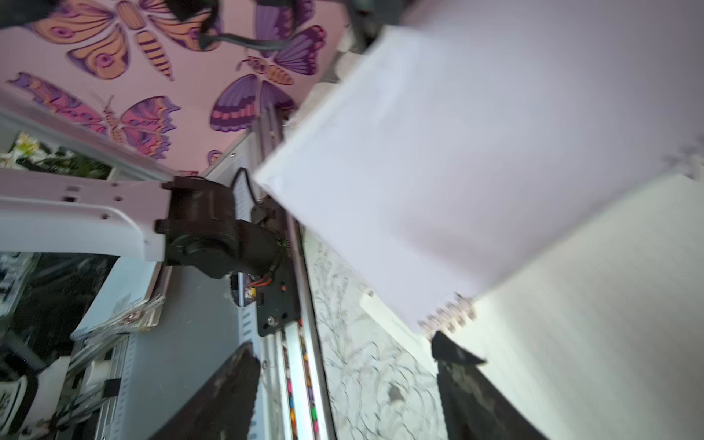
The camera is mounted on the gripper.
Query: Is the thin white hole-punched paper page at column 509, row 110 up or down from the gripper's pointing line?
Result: Up
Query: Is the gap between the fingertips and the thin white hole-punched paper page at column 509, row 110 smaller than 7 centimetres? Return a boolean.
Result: False
